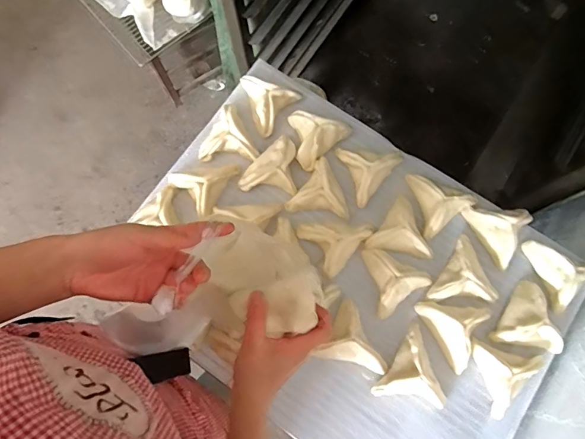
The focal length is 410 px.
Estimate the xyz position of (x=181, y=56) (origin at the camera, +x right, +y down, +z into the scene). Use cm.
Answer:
(-37.2, -54.7, 138.3)

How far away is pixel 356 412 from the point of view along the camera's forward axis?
24.98 inches

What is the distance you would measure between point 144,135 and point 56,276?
121.9 centimetres

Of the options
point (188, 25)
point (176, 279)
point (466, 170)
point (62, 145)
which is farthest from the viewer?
point (62, 145)

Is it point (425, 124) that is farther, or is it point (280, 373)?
point (425, 124)

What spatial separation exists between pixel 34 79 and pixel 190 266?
4.916 feet

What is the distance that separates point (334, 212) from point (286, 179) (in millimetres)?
96

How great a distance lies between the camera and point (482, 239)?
675 mm

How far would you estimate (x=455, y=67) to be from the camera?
1.54m

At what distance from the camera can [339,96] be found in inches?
58.82

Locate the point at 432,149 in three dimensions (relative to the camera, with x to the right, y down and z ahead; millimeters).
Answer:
(478, -238, 1414)

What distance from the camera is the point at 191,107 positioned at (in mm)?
1450

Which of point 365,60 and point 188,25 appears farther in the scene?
point 365,60

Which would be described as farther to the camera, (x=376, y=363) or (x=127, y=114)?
(x=127, y=114)

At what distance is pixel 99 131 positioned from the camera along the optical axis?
1.48 meters

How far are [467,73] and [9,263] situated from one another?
5.159ft

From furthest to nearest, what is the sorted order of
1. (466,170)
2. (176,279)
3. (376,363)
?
(466,170) > (376,363) > (176,279)

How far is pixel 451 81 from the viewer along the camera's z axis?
4.995ft

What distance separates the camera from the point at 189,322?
458mm

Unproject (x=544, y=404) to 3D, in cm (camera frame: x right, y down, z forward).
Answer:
(39.6, 29.1, 65.1)

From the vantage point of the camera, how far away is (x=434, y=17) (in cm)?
160.5

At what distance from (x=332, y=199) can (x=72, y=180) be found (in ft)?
3.66

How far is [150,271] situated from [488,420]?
55.7 cm
